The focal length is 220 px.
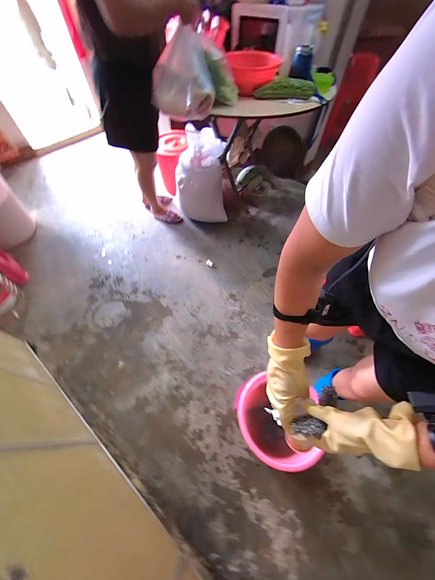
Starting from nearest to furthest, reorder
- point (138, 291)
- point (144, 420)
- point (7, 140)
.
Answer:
point (144, 420), point (138, 291), point (7, 140)

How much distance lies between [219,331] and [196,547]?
2.664 feet

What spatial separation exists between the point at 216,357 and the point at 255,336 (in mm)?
243

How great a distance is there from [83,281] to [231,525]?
1.394 m

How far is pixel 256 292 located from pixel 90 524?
3.741 ft

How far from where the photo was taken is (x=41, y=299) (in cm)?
120.4

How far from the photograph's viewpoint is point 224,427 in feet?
3.137

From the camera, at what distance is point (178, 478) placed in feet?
2.848

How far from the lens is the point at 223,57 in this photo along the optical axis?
35.73 inches

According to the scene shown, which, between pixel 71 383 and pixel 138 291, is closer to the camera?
pixel 71 383

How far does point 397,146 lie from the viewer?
16.5 centimetres

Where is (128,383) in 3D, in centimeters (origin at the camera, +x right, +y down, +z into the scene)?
(-42.8, 44.6, 104.9)

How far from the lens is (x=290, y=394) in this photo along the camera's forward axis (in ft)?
1.447

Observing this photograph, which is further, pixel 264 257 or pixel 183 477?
pixel 264 257

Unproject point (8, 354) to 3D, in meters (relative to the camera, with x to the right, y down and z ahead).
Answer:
(-0.772, 0.239, 0.806)

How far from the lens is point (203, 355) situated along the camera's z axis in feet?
3.725

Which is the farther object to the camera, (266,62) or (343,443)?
(266,62)

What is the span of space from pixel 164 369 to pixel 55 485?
2.003 ft

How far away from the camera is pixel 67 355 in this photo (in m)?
1.111

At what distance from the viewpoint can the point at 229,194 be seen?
5.470ft

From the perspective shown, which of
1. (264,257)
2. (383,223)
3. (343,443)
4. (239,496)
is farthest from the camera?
(264,257)

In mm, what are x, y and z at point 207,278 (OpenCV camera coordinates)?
(-68, -75, 1424)

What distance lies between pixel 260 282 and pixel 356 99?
2039 mm
